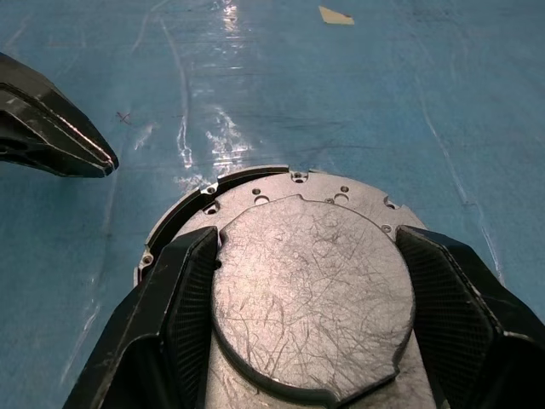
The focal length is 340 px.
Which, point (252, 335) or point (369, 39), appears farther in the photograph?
point (369, 39)

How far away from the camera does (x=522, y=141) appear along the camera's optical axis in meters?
0.191

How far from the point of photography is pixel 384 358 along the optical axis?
0.073 meters

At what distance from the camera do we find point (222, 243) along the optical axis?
9.7 centimetres

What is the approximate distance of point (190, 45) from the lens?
0.755 ft

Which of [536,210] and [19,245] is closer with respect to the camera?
[19,245]

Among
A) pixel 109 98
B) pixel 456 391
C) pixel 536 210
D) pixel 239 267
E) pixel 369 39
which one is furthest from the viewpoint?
pixel 369 39

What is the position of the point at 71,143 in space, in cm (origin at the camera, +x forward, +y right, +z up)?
(11.1, -6.6, 2.1)

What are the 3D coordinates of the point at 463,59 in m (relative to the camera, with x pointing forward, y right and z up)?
(0.239, 0.141, 0.106)

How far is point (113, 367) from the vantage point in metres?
0.055

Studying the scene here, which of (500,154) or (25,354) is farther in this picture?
(500,154)

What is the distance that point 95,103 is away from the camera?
0.626 feet

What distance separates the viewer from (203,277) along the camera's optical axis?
0.273 ft

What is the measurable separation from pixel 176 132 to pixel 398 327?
0.149m

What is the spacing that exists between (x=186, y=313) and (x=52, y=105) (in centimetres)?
8.9

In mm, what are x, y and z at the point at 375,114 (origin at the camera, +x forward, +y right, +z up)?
(198, 64, 54)

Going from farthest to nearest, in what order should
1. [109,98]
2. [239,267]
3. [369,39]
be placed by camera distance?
[369,39] > [109,98] > [239,267]

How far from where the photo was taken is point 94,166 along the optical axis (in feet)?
0.371

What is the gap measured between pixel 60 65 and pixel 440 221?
9.43 inches

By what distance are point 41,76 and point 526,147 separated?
238mm

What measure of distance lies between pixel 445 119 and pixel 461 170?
41 mm

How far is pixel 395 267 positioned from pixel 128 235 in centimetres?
10.8

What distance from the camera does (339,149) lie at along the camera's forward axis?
7.12 inches
